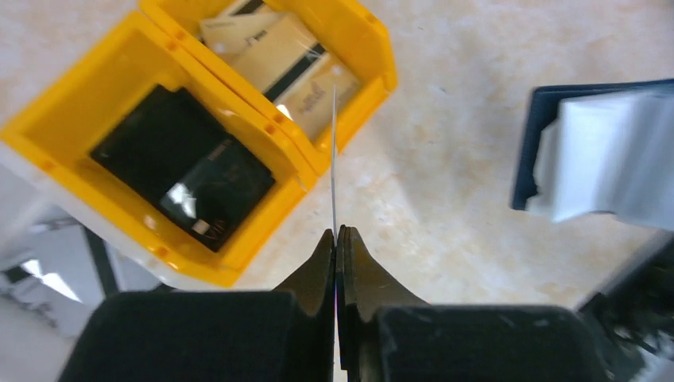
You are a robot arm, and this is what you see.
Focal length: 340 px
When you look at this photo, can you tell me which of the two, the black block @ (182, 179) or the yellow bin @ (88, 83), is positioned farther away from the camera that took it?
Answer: black block
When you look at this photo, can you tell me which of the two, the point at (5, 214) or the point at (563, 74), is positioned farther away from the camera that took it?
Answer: point at (563, 74)
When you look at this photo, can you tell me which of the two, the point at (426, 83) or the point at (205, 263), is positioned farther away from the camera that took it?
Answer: point at (426, 83)
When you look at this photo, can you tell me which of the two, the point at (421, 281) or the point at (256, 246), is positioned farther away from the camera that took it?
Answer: point at (421, 281)
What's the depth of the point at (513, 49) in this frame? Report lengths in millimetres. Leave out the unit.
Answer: 399
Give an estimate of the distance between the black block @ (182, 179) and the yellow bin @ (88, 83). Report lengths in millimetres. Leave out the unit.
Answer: 98
